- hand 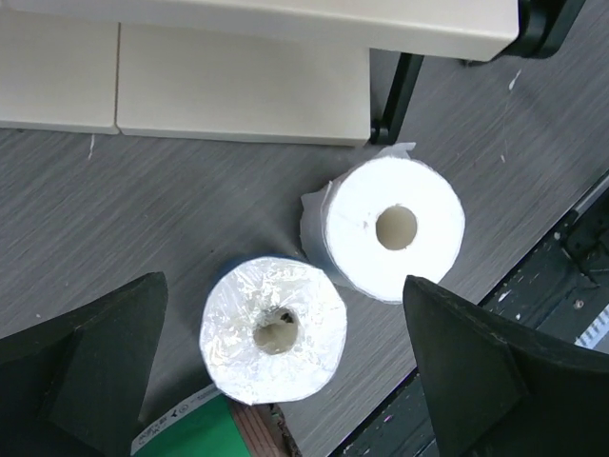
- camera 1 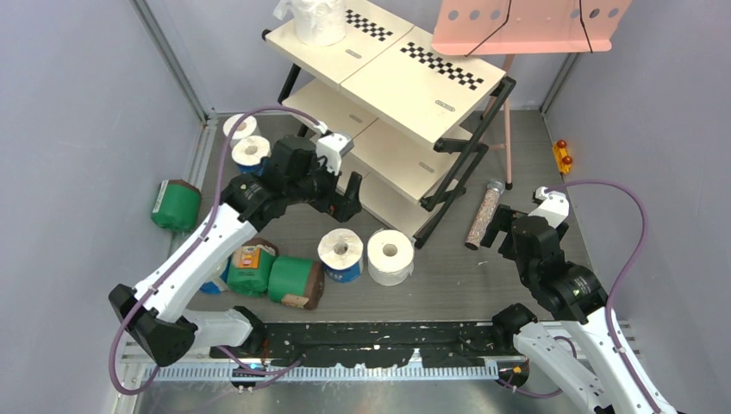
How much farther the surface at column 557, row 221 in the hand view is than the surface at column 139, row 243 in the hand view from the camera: 0.09 m.
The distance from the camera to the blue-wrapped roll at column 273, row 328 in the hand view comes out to 0.30 m.
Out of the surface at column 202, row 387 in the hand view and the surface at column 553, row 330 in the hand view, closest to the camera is the surface at column 202, row 387 in the hand view.
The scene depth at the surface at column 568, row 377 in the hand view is 0.06 m.
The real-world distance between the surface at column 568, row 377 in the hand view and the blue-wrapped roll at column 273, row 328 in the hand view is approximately 0.25 m.
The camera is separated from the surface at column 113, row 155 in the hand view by 0.38 m.
